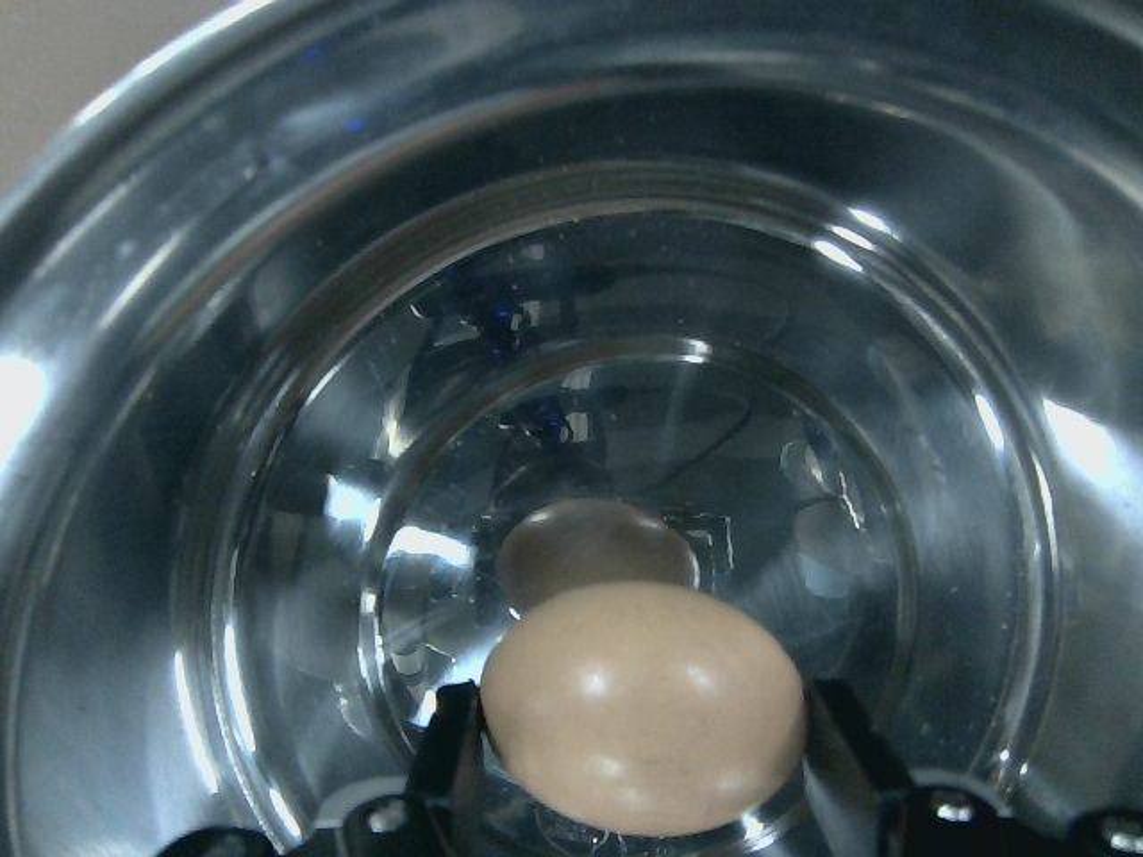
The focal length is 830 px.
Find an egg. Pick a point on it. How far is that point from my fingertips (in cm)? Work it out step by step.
Where the fingertips would meet: pixel (640, 728), depth ≈ 16.0 cm
Egg: pixel (645, 706), depth ≈ 14.0 cm
Ahead = object depth - fingertip depth = 14.0 - 16.0 = -2.0 cm
Right of the fingertips ≈ -0.1 cm
Down from the fingertips ≈ -1.1 cm
Distance = sqrt(ahead^2 + right^2 + down^2) = sqrt((-2.0)^2 + (-0.1)^2 + (-1.1)^2) = 2.3 cm
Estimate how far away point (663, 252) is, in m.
0.178
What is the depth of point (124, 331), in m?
0.120
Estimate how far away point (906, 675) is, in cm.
20.1
